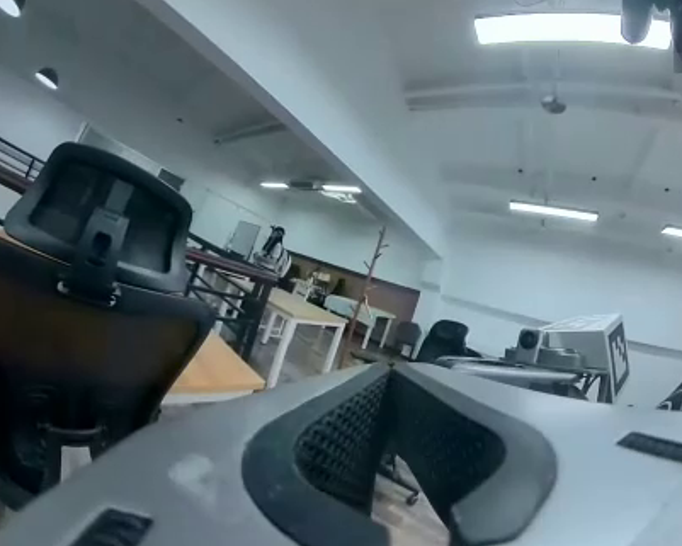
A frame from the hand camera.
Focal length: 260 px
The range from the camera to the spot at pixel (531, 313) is 147.4 inches.
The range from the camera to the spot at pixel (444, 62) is 80.1 inches.
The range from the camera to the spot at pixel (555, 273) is 141.2 inches.
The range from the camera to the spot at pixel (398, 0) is 61.5 inches.
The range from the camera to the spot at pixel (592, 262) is 125.7 inches.
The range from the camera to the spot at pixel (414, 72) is 92.1 inches.
